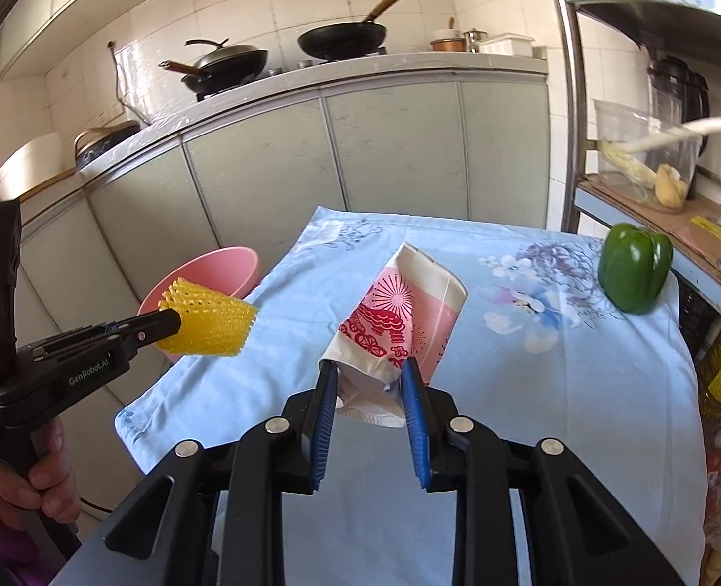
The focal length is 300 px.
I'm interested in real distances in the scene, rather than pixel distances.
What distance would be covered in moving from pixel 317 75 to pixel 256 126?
206 millimetres

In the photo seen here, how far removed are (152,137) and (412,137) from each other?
0.733 m

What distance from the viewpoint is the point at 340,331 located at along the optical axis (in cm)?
13.2

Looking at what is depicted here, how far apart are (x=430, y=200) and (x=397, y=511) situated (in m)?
0.886

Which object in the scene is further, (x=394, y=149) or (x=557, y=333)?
(x=394, y=149)

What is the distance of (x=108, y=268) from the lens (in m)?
0.710

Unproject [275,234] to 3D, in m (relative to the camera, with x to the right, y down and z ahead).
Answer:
(-0.251, -0.171, 0.864)

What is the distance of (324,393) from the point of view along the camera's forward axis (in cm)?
9.7

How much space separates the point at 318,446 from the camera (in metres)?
0.077

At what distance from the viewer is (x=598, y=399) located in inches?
6.81

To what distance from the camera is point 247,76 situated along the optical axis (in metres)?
0.772

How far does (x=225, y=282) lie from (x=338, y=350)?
0.470m

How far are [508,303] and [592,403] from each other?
136 millimetres

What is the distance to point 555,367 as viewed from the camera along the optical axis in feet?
0.690

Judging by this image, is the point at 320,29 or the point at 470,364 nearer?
the point at 470,364

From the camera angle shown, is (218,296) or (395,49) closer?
(218,296)

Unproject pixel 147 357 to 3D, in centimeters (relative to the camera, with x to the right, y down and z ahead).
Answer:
(-73.1, 22.0, 83.8)

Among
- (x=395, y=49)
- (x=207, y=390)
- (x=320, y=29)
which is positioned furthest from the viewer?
(x=395, y=49)

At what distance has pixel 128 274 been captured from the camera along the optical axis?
0.799 m

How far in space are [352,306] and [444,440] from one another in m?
0.257

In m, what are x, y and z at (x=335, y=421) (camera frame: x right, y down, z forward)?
(-0.020, 0.098, 0.219)

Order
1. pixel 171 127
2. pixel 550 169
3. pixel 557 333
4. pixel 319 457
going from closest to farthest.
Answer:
pixel 319 457
pixel 557 333
pixel 171 127
pixel 550 169

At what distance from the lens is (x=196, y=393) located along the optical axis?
0.258 m
